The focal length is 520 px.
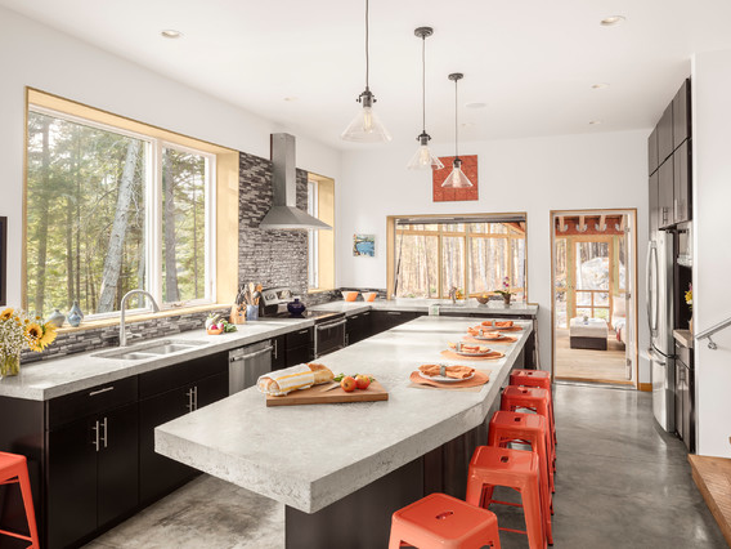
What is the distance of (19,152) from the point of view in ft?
9.91

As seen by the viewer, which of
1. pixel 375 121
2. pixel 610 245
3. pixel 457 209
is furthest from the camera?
pixel 610 245

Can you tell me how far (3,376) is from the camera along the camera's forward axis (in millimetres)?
2700

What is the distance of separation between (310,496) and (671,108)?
4.74 meters

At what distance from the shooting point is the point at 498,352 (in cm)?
303

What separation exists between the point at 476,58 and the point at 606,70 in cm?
112

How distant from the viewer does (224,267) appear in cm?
502

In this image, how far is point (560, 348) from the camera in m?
8.73

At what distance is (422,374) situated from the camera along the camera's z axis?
7.92 ft

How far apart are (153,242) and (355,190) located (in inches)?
136

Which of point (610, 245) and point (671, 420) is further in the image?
point (610, 245)

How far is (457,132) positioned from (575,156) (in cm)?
148

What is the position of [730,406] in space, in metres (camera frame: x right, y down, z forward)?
(2.64, 0.95, 3.74)

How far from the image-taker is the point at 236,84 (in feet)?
14.4

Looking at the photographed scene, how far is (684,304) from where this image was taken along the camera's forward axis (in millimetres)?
4463

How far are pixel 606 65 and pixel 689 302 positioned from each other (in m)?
2.04

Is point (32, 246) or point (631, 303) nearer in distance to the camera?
point (32, 246)

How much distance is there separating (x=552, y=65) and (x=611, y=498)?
122 inches

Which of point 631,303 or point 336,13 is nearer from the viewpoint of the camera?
point 336,13

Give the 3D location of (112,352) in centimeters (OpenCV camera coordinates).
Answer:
(-171, 53, 347)

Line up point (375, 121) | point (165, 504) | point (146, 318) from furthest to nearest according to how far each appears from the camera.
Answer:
point (146, 318), point (165, 504), point (375, 121)

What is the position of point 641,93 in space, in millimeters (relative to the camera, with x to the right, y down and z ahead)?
(2479, -1624, 4641)

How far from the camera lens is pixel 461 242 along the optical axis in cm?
712
